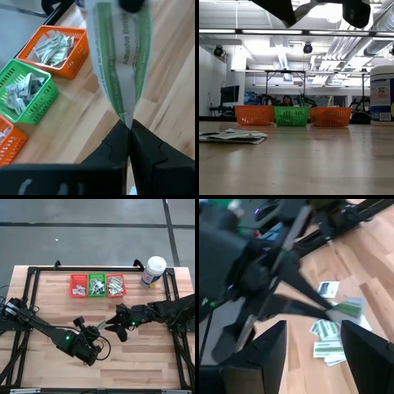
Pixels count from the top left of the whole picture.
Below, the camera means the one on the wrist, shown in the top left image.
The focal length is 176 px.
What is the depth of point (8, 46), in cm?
237.4
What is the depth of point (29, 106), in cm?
32.7
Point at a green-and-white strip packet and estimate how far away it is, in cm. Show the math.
Location: (120, 59)
Endpoints: (92, 65), (149, 60)
Size in the image = sqrt((149 - 92)^2 + (65 - 60)^2) = 57 px
Actual size: about 3.0 cm
Depth = focal length * actual size / size in the image = 176 * 3.0 / 57 = 9.3 cm
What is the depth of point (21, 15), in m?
2.68
